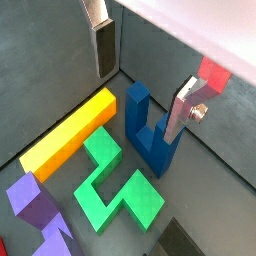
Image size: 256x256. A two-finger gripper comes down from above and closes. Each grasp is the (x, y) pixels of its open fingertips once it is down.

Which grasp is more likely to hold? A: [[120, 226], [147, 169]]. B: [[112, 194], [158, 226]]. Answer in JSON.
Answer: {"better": "B", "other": "blocked"}

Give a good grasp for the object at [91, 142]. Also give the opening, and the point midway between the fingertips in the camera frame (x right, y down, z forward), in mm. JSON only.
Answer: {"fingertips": [[108, 186], [108, 253]], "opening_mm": 79, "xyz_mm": [-27, 109, 257]}

